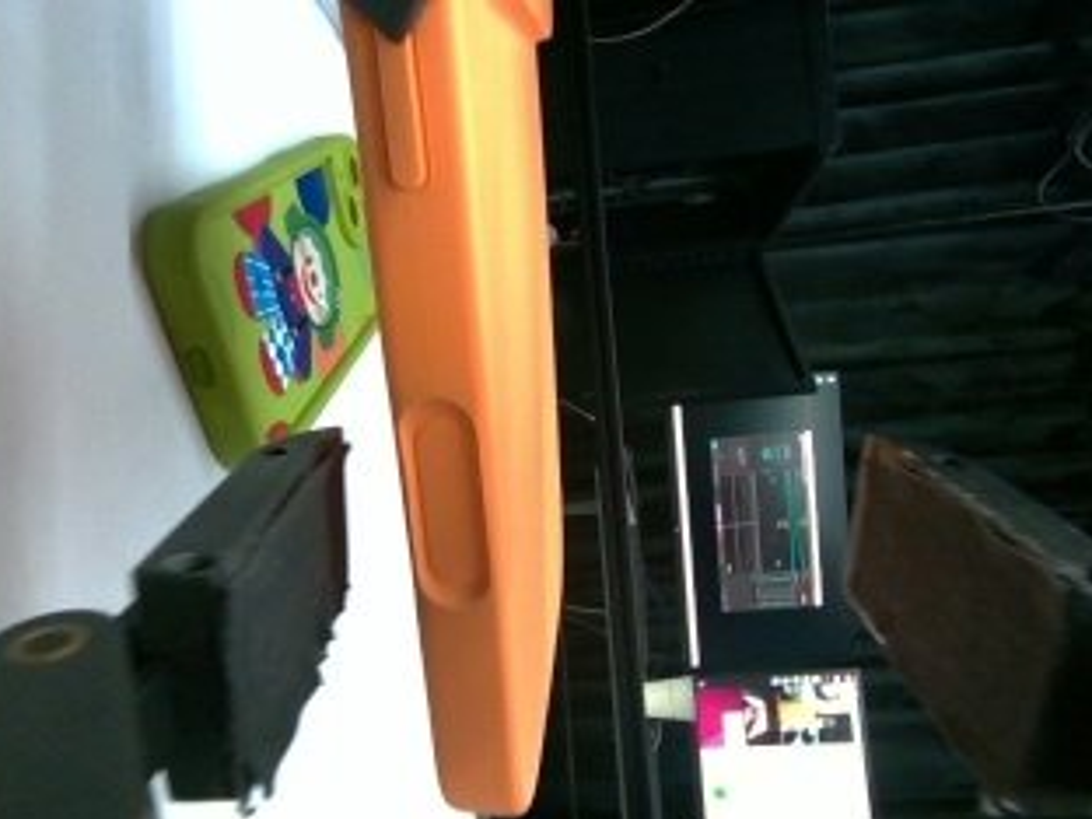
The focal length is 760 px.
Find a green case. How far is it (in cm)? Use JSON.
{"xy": [253, 246], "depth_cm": 21.7}
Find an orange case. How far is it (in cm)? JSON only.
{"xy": [446, 85], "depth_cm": 6.8}
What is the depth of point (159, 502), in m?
0.18
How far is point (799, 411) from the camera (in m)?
1.37
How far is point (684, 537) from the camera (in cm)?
142.1
